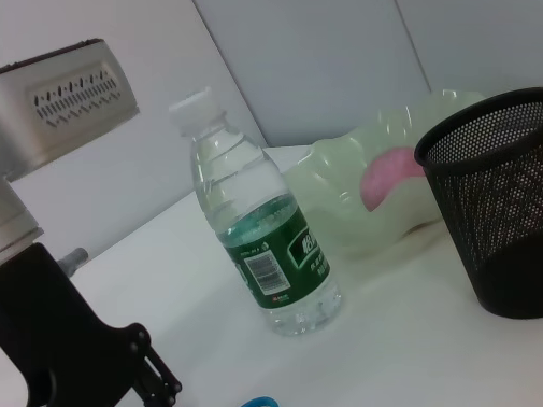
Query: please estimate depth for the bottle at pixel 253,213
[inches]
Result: 16.6 inches.
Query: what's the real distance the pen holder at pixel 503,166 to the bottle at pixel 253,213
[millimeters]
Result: 166 millimeters.
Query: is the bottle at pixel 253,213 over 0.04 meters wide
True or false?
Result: True.
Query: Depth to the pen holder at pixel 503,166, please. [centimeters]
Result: 32.5 centimeters.
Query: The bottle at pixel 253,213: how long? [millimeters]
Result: 178 millimeters.
